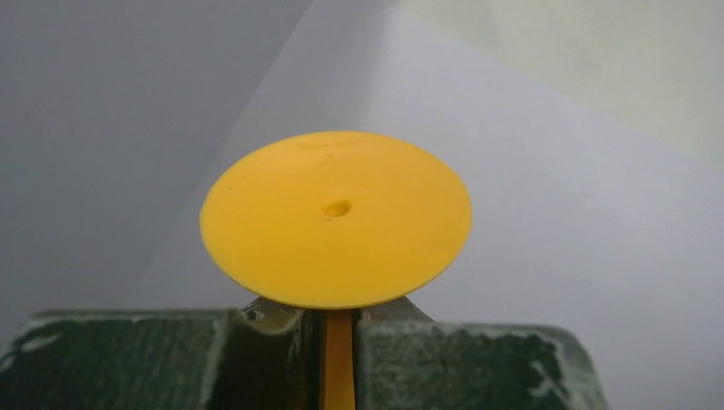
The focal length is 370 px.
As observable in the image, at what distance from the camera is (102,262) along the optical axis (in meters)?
0.692

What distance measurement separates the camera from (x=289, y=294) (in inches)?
3.17

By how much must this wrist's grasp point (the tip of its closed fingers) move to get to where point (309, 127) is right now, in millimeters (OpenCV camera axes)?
(-93, -170, 558)

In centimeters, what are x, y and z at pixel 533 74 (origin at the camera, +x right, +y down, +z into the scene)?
(32.4, -24.9, 68.8)

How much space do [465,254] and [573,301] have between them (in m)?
0.175

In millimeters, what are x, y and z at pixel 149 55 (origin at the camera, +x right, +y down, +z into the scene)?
(-310, -223, 535)

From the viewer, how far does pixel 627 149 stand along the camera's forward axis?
0.577 meters

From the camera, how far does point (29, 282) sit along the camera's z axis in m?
0.592

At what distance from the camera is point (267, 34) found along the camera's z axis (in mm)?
692

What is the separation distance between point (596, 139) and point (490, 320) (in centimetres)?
33.8

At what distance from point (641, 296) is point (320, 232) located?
63.4 centimetres

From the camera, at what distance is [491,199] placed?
61.4 centimetres

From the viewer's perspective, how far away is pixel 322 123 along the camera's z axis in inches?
27.61

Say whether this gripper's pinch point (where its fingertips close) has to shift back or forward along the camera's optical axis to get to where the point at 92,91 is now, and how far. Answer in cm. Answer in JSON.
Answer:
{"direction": "forward", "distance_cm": 35.1}

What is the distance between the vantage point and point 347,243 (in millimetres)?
91

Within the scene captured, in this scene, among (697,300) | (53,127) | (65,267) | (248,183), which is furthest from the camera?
(65,267)

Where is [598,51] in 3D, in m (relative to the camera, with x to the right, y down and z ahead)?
(0.439, -0.287, 0.672)

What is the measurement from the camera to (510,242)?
59.8cm

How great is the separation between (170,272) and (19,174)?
330 mm

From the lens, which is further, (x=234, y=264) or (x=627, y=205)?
(x=627, y=205)

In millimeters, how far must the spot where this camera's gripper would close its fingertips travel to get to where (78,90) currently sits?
529

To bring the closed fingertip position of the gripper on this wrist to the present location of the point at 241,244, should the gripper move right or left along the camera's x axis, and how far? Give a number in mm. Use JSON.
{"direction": "left", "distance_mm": 23}

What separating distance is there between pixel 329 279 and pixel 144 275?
833 millimetres

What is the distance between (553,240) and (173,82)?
0.660 metres

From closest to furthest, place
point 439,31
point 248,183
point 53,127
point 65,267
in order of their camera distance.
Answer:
1. point 248,183
2. point 53,127
3. point 65,267
4. point 439,31

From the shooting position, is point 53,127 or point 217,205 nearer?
point 217,205

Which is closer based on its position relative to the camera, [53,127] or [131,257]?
[53,127]
